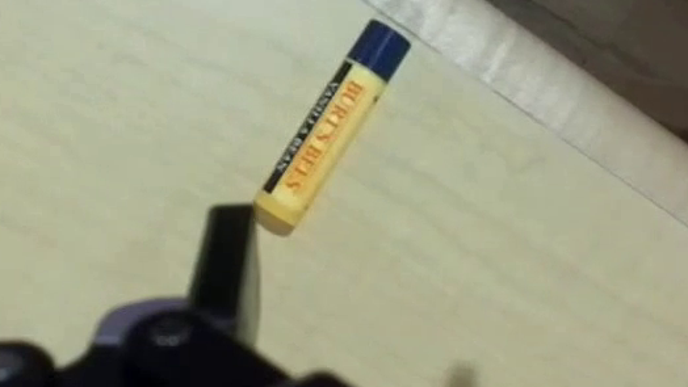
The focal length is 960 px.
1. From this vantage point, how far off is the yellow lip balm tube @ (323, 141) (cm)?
30.6 cm
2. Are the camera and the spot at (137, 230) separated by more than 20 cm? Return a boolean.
true
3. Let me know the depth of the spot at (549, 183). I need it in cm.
32.3 cm
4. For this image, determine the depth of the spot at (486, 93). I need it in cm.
31.7 cm
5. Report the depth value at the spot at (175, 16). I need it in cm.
30.2 cm
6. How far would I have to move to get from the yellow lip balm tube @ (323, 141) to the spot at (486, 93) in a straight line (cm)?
5.7 cm
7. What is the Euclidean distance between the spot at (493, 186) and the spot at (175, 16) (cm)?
11.8 cm
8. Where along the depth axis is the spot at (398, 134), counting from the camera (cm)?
31.5 cm
